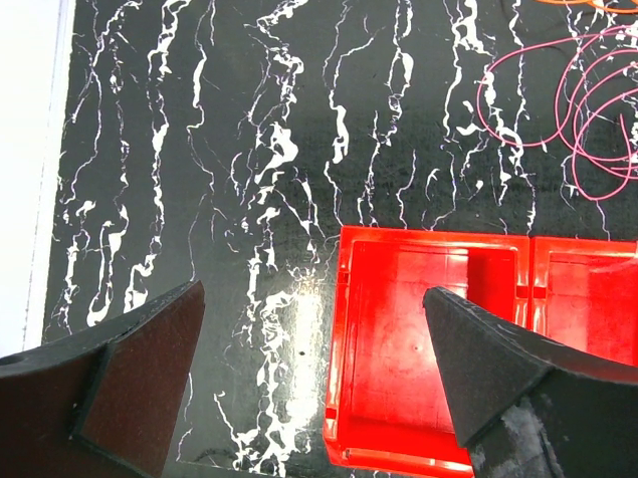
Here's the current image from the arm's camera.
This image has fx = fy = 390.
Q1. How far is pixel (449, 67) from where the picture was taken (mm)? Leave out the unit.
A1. 338

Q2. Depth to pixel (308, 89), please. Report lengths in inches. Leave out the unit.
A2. 14.1

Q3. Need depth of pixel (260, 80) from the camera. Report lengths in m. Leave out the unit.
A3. 0.368

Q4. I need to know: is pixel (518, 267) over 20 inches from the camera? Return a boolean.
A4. False

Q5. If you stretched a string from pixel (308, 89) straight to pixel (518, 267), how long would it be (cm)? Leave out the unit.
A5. 23.5

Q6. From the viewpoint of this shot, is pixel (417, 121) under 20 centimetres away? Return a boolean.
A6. False

